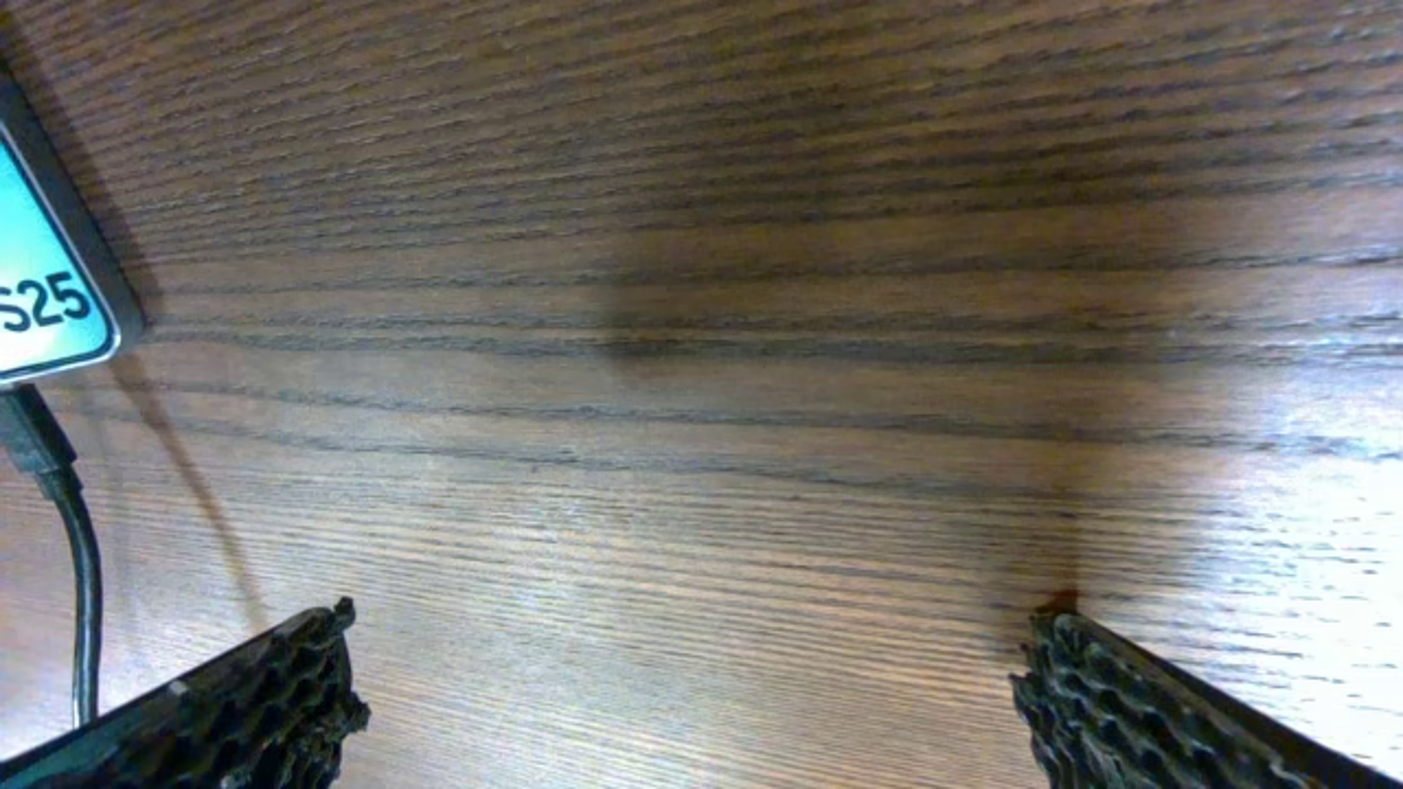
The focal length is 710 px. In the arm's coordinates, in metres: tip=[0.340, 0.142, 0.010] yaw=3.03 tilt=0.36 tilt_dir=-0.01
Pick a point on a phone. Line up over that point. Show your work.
Phone: at (71, 314)
Spot straight below the gripper: (741, 558)
Gap right in the picture ≈ -0.135 m
Gap up in the picture ≈ 0.025 m
Picture right, in the arm's axes = (cos(yaw), sin(yaw)) = (cos(3.03), sin(3.03)) = (-0.994, 0.111)
Picture up, in the arm's axes = (-sin(yaw), cos(yaw)) = (-0.111, -0.994)
Move = gap right * picture right + gap up * picture up = -0.135 * (-0.994, 0.111) + 0.025 * (-0.111, -0.994) = (0.131, -0.040) m
New position = tip + move = (0.340, 0.142) + (0.131, -0.040) = (0.471, 0.102) m
Distance to move = sqrt(0.131^2 + (-0.040)^2) = 0.137 m
Lined up before the move (within 0.02 m)? 0.137 >= 0.02, so no
